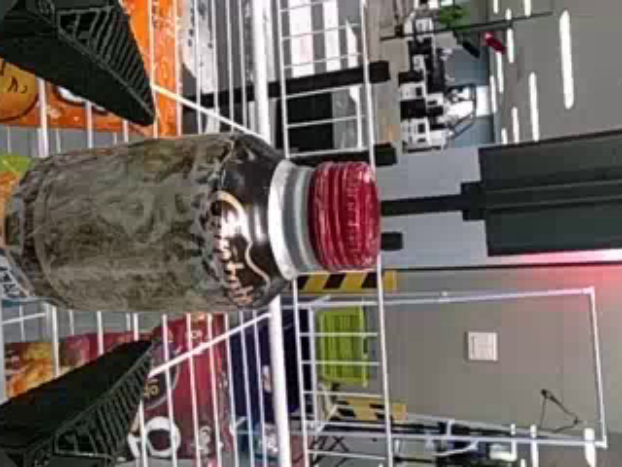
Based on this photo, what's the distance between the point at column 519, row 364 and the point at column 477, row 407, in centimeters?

26.8 cm

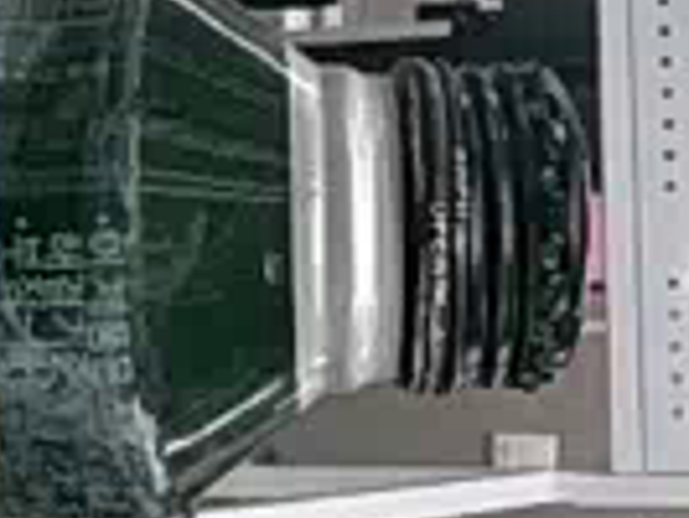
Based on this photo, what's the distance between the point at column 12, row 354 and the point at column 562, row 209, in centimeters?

5.4 cm

